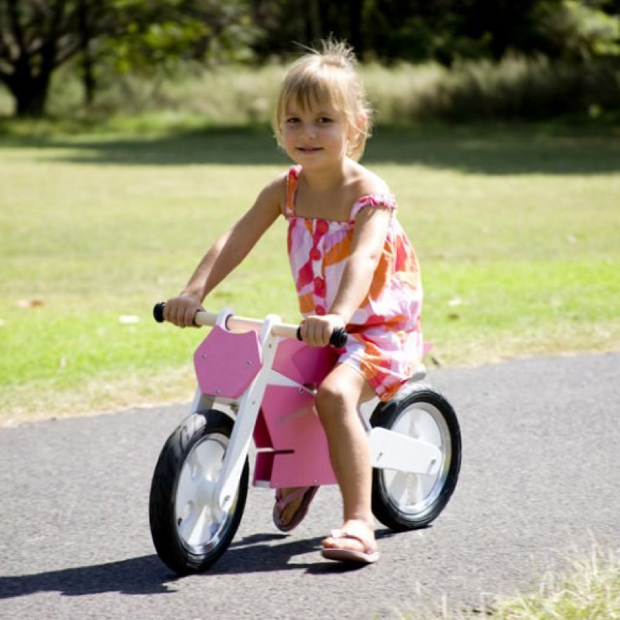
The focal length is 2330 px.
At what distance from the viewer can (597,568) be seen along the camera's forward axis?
613 cm

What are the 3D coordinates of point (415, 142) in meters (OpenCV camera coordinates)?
(1.92, -3.05, 42.47)

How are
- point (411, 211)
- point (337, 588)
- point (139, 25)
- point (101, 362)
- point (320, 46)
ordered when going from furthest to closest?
point (139, 25) > point (320, 46) > point (411, 211) > point (101, 362) > point (337, 588)

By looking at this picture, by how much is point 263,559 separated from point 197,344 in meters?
5.26

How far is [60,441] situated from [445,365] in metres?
2.72

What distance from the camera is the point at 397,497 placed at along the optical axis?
7221 mm

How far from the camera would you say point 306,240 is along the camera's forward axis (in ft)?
22.6

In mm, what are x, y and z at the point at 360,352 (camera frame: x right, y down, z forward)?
(145, 122, 6689)

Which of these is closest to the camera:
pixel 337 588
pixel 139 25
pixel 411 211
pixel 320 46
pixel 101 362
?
pixel 337 588

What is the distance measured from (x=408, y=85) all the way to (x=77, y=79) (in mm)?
22506

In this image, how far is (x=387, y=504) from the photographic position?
23.0 ft

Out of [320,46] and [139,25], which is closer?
[320,46]

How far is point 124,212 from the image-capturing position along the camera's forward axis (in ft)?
78.4

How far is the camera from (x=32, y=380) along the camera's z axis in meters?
10.5

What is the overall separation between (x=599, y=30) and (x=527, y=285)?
5528 centimetres

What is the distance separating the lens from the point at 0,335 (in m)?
12.3

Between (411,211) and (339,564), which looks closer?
(339,564)

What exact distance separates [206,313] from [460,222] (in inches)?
581

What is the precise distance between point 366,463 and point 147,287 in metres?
8.77

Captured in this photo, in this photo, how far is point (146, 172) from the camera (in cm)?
3298

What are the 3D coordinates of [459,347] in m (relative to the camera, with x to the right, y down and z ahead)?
(0.74, 0.19, 11.55)

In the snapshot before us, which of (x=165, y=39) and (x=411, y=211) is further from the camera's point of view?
(x=165, y=39)

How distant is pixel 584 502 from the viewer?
7.47 meters
